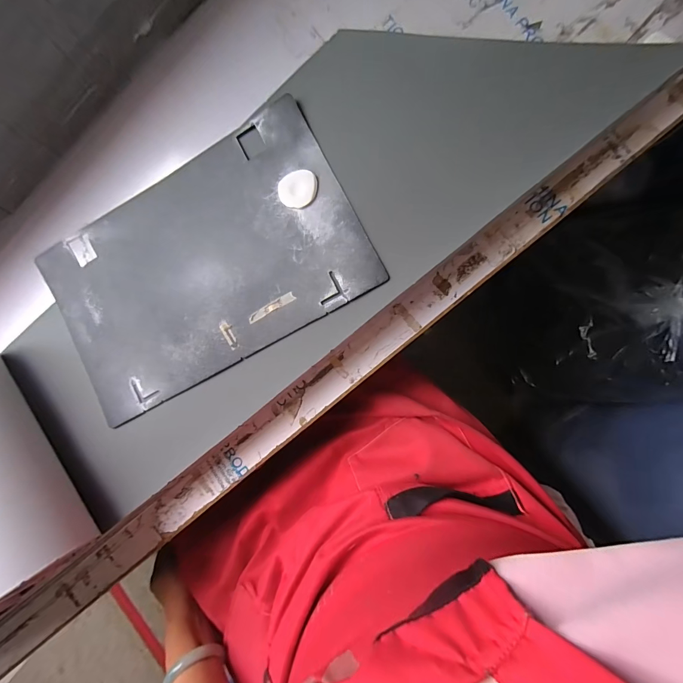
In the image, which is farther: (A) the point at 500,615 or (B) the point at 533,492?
(B) the point at 533,492

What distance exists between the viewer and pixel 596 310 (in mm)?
606

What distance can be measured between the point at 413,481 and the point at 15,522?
31.34 inches

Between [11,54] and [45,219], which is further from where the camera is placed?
[45,219]

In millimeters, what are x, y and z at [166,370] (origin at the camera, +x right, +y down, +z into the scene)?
(-193, 31, 372)

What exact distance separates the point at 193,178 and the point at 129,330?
0.603 feet

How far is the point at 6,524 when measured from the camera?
65.6cm

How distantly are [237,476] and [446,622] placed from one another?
0.899 feet

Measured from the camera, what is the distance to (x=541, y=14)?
0.344 meters

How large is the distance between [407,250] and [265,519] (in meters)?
0.405

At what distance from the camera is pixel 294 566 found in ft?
1.241

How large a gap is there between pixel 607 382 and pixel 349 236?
57.3cm

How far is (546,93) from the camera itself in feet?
1.211

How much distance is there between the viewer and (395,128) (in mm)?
399

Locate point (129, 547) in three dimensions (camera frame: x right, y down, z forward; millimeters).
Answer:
(-264, 254, 425)

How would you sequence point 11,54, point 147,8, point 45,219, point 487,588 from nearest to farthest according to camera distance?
point 487,588 → point 11,54 → point 147,8 → point 45,219

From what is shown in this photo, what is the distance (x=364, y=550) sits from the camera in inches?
12.77

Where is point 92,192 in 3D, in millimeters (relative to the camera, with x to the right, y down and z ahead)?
(-338, -204, 452)

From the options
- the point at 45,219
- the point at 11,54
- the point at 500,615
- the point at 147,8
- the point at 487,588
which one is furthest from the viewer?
the point at 45,219

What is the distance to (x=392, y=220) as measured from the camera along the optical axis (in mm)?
447

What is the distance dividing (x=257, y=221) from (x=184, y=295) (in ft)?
0.370

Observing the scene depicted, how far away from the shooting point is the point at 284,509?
44.1cm
